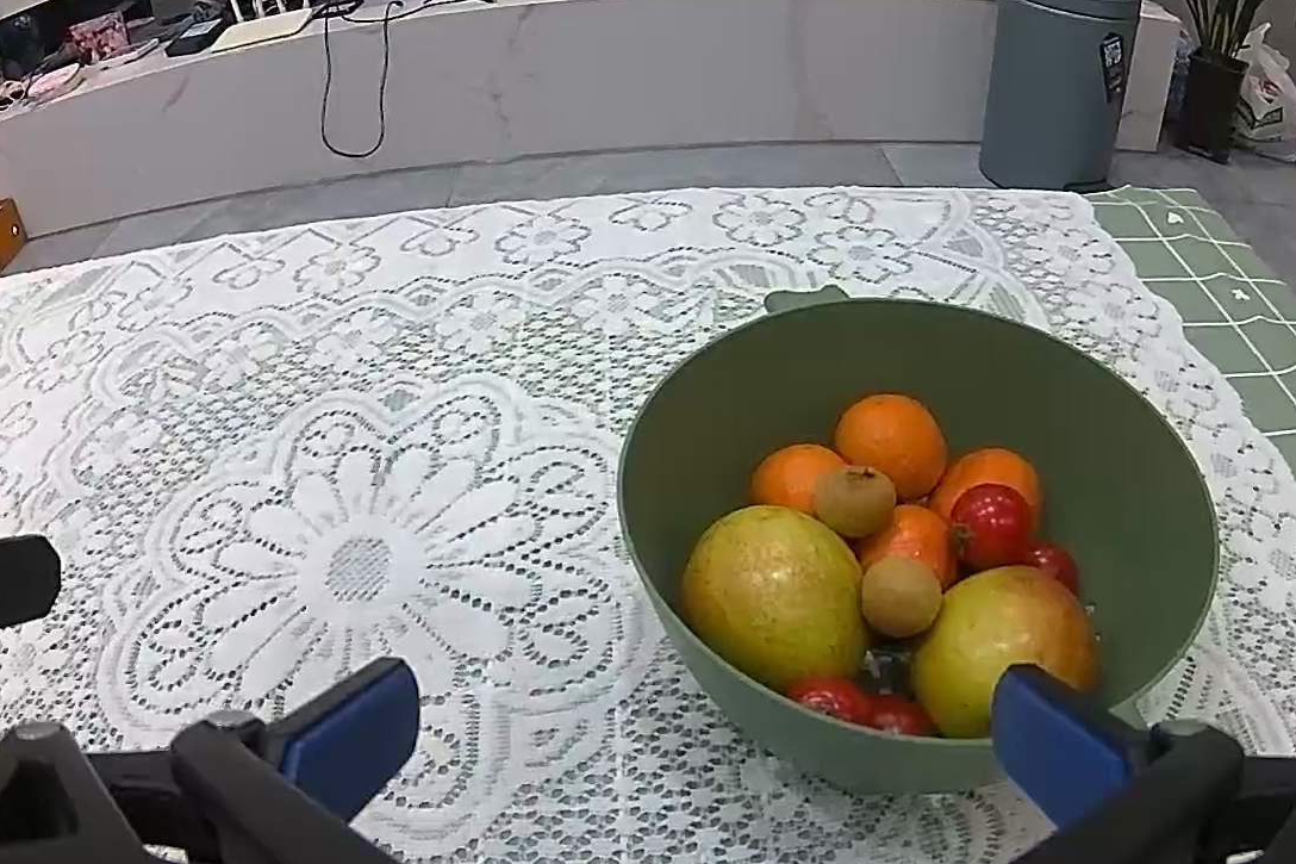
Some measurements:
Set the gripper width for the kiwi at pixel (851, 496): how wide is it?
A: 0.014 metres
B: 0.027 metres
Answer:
B
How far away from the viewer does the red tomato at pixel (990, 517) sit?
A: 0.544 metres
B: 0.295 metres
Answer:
B
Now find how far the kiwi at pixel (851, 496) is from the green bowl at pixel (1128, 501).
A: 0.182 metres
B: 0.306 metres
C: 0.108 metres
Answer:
C
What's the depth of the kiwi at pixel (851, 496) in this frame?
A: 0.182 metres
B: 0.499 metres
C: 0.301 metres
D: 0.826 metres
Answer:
C
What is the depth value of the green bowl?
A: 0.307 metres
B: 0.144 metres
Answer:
A
